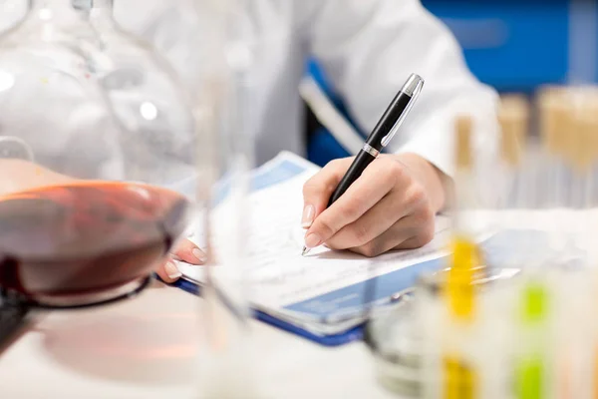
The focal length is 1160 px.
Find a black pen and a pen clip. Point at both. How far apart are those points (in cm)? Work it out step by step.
Black pen: at (380, 136), depth ≈ 77.1 cm
Pen clip: at (414, 95), depth ≈ 76.8 cm
Gap in the image plane ≈ 3.5 cm
Depth gap = 77.1 − 76.8 = 0.3 cm
Total distance = √(gap in the image plane² + depth gap²) = √(3.5² + 0.3²) = 3.5 cm
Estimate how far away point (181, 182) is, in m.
0.700
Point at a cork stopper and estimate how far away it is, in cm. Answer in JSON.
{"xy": [513, 128], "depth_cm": 54.2}
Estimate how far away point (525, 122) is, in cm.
54.2
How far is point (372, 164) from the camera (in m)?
0.780
